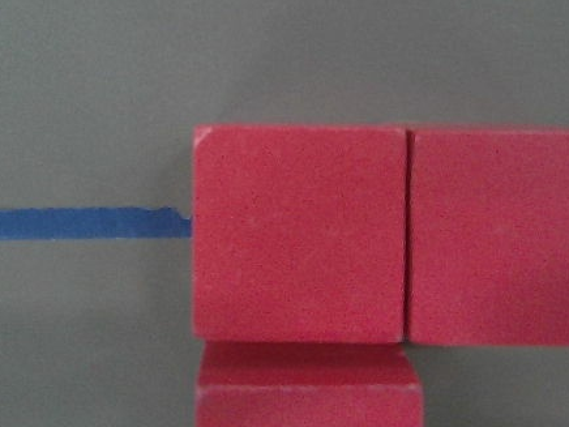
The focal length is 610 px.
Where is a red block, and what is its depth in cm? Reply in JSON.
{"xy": [298, 205], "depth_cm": 14.1}
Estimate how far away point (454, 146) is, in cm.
14.0
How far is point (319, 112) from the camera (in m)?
0.189
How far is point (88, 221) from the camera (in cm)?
19.1
